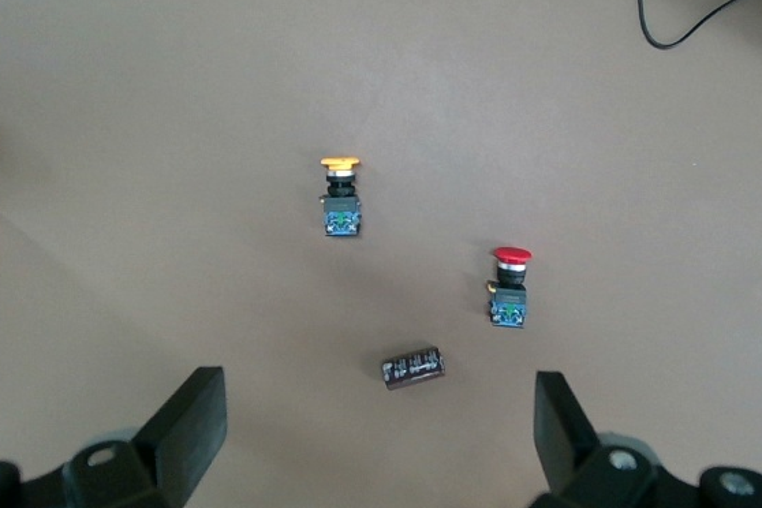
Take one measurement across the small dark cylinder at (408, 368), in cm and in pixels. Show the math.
Physical span: about 6.3 cm
Opposite edges: (383, 375), (442, 359)
Span in the image = sqrt((442 - 383)^2 + (375 - 359)^2) = 61 px
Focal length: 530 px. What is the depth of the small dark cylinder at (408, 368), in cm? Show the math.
Distance from the camera = focal length * physical span / span in the image = 530 * 6.3 / 61 = 54.7 cm
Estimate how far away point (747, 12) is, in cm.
55.3
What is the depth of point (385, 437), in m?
0.570
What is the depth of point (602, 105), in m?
0.557
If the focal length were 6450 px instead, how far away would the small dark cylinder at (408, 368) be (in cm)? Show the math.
Distance from the camera = focal length * physical span / span in the image = 6450 * 6.3 / 61 = 666.1 cm
